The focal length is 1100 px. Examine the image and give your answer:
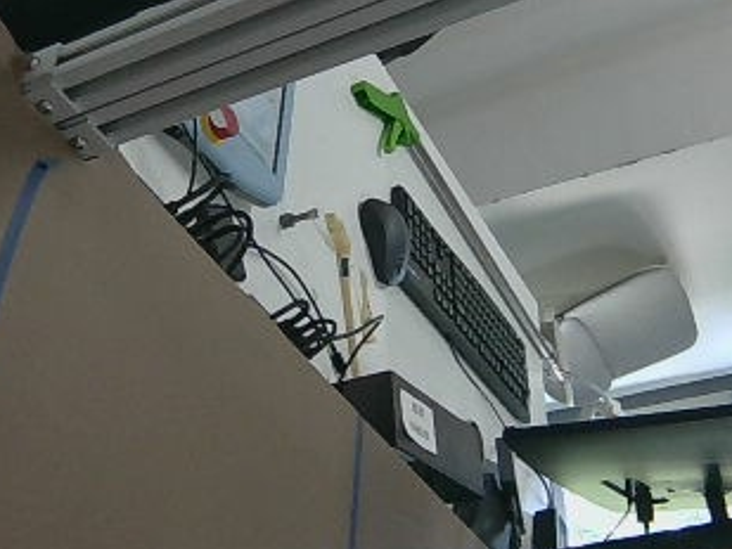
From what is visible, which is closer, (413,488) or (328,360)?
(413,488)

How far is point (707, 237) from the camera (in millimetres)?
2644

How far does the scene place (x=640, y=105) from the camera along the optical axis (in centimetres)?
252.1

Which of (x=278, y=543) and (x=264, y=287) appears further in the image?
(x=264, y=287)

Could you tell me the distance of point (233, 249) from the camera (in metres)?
0.862

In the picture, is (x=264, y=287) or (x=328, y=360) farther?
(x=328, y=360)

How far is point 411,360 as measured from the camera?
4.406 feet

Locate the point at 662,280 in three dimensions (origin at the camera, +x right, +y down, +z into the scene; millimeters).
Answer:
(687, 13, 2599)

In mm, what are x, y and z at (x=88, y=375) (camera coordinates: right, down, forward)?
(-158, 57, 624)

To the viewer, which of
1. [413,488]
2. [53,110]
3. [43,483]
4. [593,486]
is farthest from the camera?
[593,486]

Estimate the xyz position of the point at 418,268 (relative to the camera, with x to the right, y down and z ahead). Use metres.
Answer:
(0.066, -0.008, 1.402)

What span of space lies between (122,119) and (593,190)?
79.12 inches

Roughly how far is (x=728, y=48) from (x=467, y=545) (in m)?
1.758

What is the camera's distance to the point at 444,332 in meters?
1.468

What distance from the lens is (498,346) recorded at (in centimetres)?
161.9

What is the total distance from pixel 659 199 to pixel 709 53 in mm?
347

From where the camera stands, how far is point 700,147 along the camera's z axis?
2408 millimetres

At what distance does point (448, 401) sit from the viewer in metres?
1.424

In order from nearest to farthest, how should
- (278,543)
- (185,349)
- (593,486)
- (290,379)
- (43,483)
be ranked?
(43,483)
(185,349)
(278,543)
(290,379)
(593,486)

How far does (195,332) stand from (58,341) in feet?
0.461

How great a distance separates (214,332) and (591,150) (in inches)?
74.63

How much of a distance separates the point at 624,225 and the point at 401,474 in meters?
1.766

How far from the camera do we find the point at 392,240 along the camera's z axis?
4.323ft
